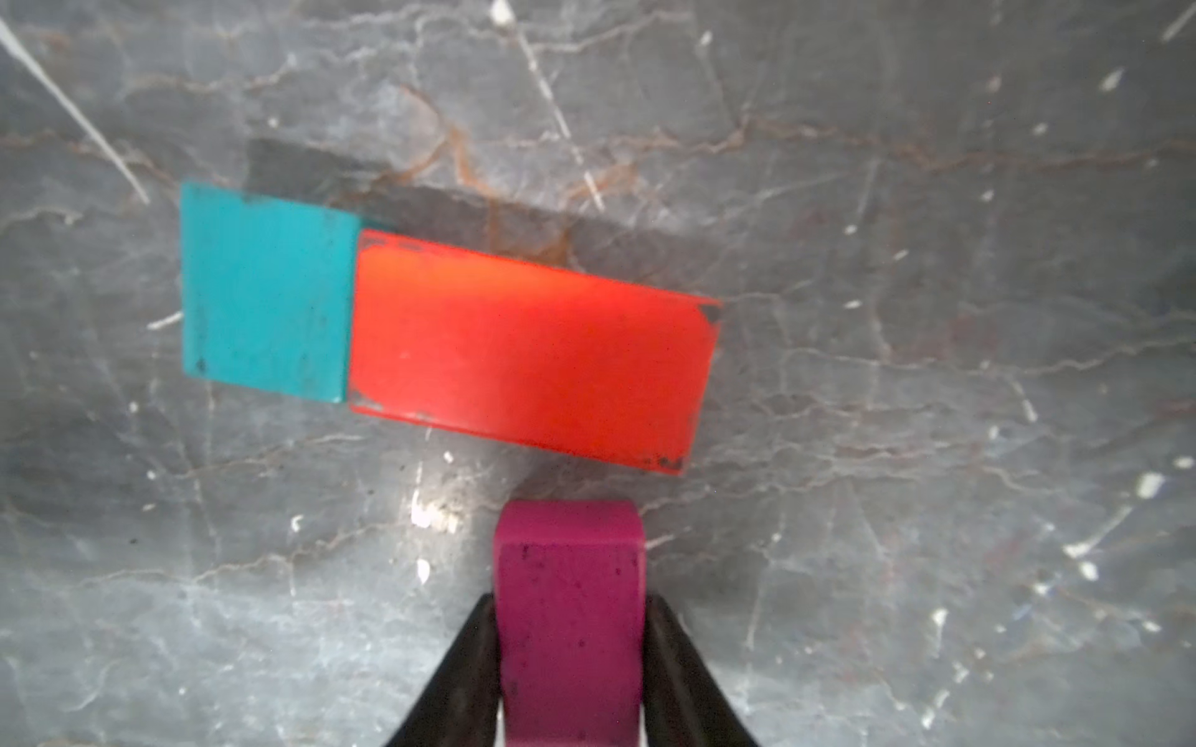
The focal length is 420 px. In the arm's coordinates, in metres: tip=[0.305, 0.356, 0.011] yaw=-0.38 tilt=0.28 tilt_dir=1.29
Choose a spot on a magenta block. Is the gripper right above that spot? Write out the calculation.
Magenta block: at (570, 614)
Spot straight below the gripper: (579, 613)
Gap right in the image ≈ -0.001 m
Gap up in the image ≈ 0.010 m
Image right, in the arm's axes = (cos(yaw), sin(yaw)) = (cos(-0.38), sin(-0.38)) = (0.929, -0.371)
Image up, in the arm's axes = (-sin(yaw), cos(yaw)) = (0.371, 0.929)
Move = gap right · image right + gap up · image up = -0.001 · (0.929, -0.371) + 0.010 · (0.371, 0.929) = (0.003, 0.010) m
New position = tip + move = (0.305, 0.356) + (0.003, 0.010) = (0.308, 0.366) m
Length of the move = √(0.003² + 0.010²) = 0.010 m
Lined up (within 0.02 m)? 0.010 < 0.02, so yes
